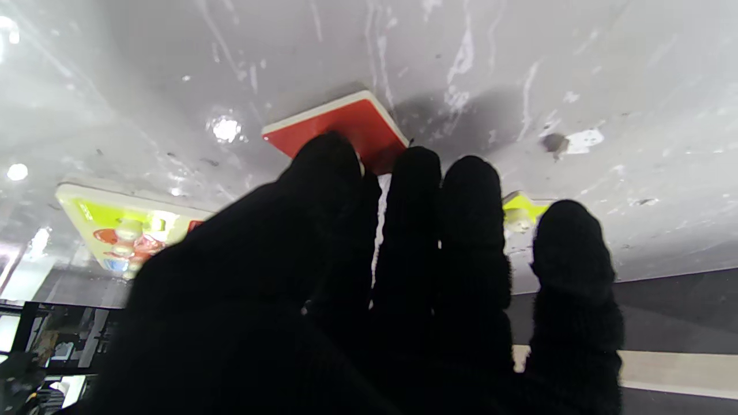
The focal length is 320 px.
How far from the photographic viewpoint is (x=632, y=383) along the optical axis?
350 mm

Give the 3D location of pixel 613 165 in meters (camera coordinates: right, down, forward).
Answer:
(0.105, -0.016, 0.136)

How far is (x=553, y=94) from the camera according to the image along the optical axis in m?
0.098

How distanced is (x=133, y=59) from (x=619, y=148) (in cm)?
17.1

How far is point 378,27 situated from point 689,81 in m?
0.094

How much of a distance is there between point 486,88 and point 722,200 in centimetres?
17.7

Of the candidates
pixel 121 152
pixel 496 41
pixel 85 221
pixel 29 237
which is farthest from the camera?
pixel 29 237

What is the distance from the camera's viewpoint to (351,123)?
106 mm

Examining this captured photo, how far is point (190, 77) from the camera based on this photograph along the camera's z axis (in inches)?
3.70

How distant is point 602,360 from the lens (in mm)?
91

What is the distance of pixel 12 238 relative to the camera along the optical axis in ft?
0.839

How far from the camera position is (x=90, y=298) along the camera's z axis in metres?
0.599

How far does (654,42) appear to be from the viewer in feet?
0.263

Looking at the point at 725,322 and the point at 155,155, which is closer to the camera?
the point at 155,155

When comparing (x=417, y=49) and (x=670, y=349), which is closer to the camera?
(x=417, y=49)

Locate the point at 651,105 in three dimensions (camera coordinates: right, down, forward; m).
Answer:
(0.091, -0.032, 0.101)

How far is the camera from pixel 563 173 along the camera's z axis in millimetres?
142

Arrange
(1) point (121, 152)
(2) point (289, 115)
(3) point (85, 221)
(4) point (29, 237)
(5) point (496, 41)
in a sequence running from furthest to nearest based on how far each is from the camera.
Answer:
(4) point (29, 237) → (3) point (85, 221) → (1) point (121, 152) → (2) point (289, 115) → (5) point (496, 41)

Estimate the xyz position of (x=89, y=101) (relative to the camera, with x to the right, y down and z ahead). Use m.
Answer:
(-0.095, -0.034, 0.104)

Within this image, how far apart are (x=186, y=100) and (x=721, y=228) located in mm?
322

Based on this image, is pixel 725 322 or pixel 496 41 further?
pixel 725 322

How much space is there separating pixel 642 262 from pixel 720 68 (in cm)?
27.6

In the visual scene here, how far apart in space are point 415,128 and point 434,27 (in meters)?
0.040
